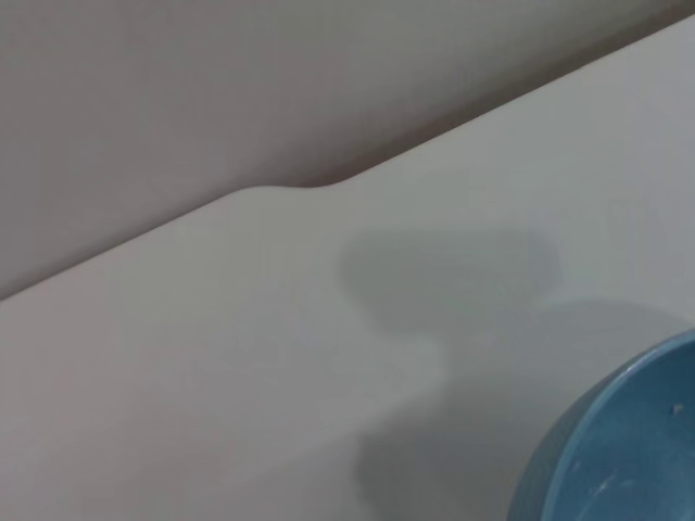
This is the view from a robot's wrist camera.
Operator: Estimate how far from the lens pixel (78, 262) is. Reply in plain English.
Robot: Approximately 39.0 centimeters.
Operator: Estimate, in the real 3D scene, the distance from pixel (78, 262) to pixel (444, 232). Reply in plain English.
Robot: Somewhere around 21.3 centimeters.
Operator: Give me the range from the camera to pixel (153, 83). Reply in plain English.
Robot: Pixel (153, 83) sits about 29.9 centimeters away.
Operator: how far is it pixel (198, 301) to pixel (251, 307)
Reply in plain English.
Robot: Roughly 3.1 centimeters in a straight line.
Operator: What's the camera depth reading for pixel (251, 307)? Reply in plain English.
Robot: Depth: 34.7 centimeters.
Operator: In the actual world, pixel (274, 434) is how far from pixel (153, 83)? Reply in plain English.
Robot: 17.2 centimeters
Operator: Give the depth of pixel (444, 232) relative to the camera. Reply in plain English.
Robot: About 34.4 centimeters from the camera.
